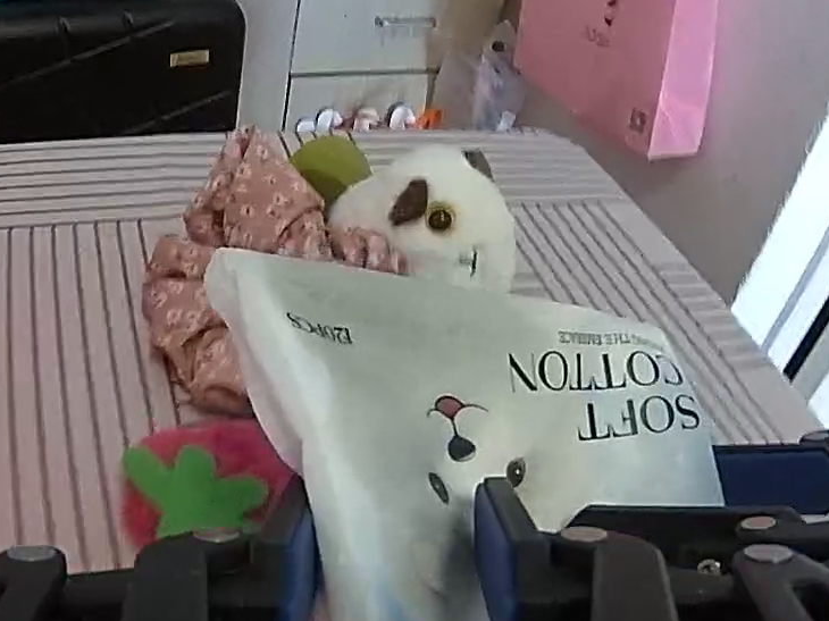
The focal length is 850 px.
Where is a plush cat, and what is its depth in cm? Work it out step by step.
Position in the image: (435, 202)
Endpoints: (339, 197), (514, 225)
Span in pixels = sqrt((514 - 339)^2 + (225 - 197)^2) = 177 px
Actual span: about 7.0 cm
Depth = focal length * actual span / span in pixels = 850 * 7.0 / 177 = 33.6 cm
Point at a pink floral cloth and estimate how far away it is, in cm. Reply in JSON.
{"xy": [252, 202], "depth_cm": 32.4}
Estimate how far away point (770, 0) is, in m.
0.80
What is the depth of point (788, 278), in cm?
90.0
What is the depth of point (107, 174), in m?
0.40
